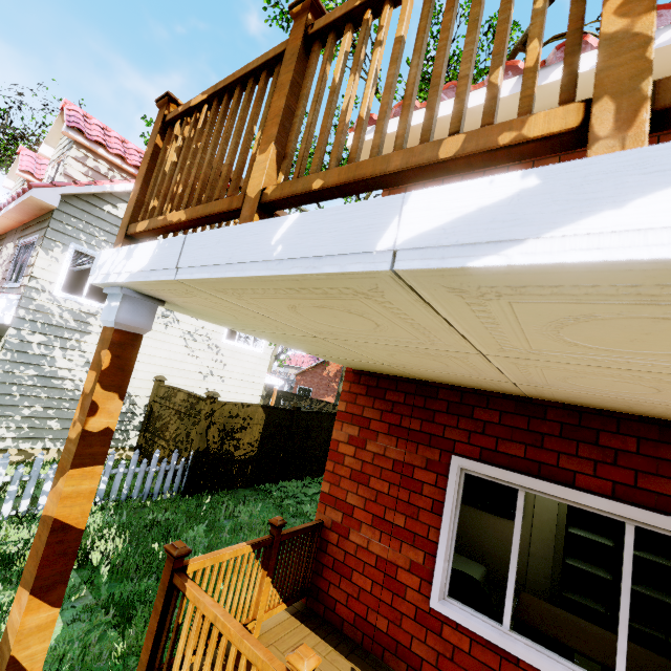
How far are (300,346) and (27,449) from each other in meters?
9.15

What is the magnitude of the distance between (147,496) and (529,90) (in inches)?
361

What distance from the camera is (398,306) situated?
3.58ft

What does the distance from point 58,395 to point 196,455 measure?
387 centimetres

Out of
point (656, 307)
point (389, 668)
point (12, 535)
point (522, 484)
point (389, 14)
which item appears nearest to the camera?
point (656, 307)

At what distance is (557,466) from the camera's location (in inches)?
115

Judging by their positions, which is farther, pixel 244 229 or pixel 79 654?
pixel 79 654

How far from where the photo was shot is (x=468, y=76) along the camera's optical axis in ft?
2.99

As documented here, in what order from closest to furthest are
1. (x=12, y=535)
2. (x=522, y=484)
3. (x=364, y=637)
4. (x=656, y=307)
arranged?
(x=656, y=307) < (x=522, y=484) < (x=364, y=637) < (x=12, y=535)

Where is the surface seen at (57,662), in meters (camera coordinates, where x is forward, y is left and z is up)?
(3.39, 2.82, -3.30)

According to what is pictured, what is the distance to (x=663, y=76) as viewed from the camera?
2.90 metres

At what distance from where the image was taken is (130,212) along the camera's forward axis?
2014mm

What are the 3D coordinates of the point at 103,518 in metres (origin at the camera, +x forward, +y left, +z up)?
(6.20, 4.29, -3.38)

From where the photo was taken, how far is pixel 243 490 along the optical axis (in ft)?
30.8

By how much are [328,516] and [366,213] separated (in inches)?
158

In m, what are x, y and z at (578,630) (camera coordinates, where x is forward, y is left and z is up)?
(3.12, -2.25, -2.74)

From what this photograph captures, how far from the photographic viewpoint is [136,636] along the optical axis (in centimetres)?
394

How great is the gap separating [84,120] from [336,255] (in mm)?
12366

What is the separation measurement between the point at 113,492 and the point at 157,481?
900 mm

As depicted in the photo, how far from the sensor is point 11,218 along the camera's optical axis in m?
9.63

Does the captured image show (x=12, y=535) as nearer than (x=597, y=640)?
No

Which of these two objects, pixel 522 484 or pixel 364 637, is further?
pixel 364 637

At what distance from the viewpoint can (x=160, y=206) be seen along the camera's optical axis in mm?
1877
